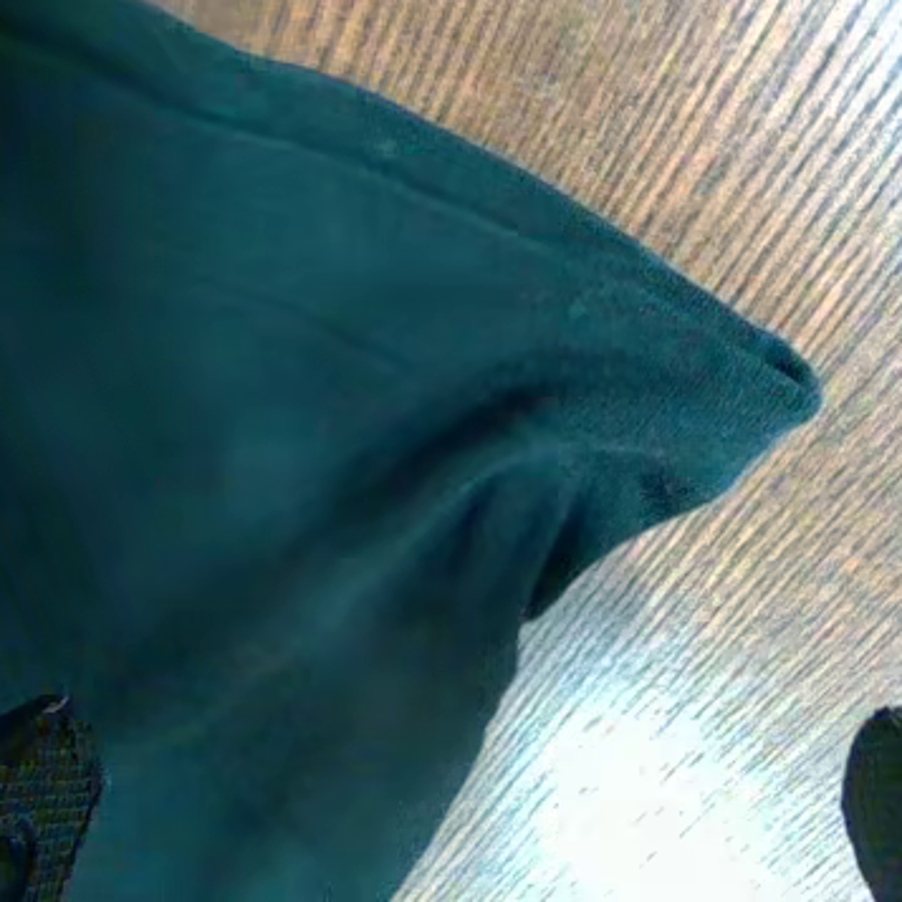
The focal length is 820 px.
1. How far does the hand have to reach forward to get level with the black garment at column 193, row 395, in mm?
42 mm
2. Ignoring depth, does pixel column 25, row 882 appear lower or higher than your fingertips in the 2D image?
lower
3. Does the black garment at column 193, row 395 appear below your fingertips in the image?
no
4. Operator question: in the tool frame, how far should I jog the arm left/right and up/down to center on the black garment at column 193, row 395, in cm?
4 cm left, 3 cm up
